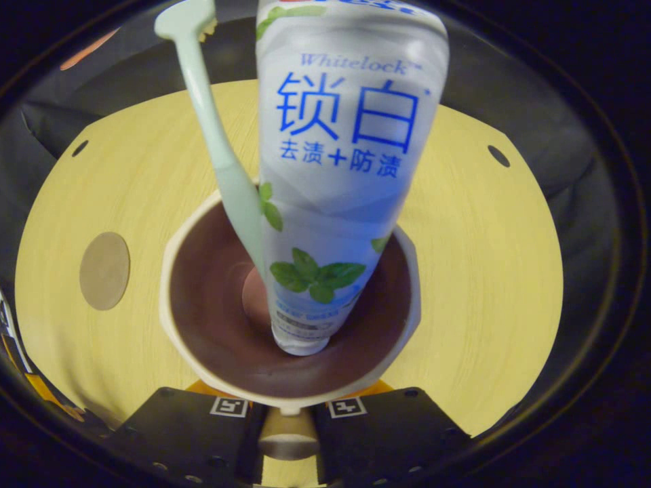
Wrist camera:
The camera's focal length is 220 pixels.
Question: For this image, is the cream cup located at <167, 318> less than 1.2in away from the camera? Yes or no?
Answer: no

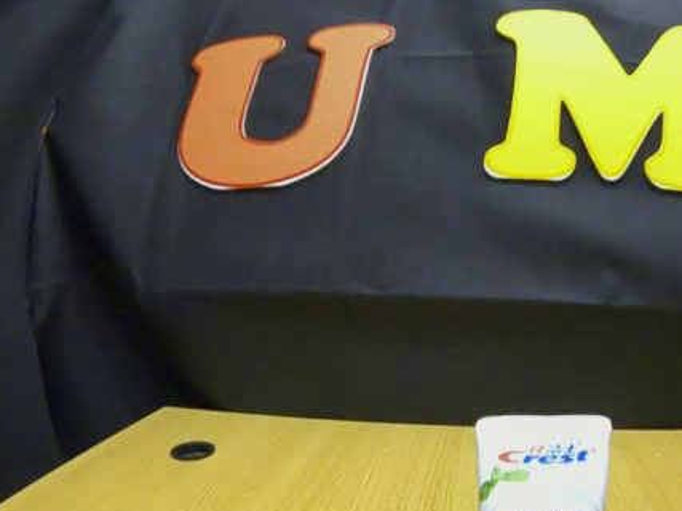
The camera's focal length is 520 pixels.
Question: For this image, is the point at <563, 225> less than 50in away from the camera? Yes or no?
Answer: yes

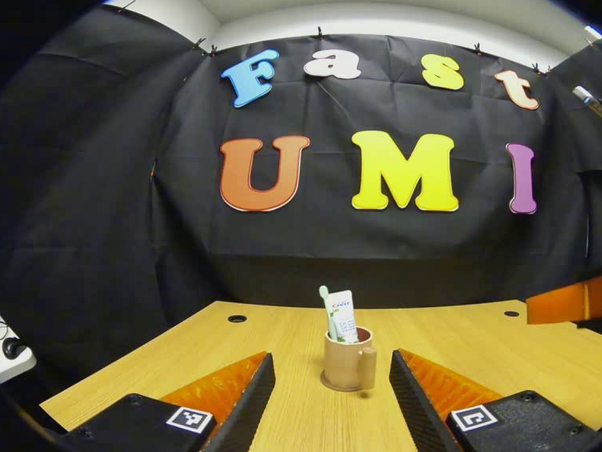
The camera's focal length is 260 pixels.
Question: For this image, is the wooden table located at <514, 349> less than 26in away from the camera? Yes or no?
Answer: yes

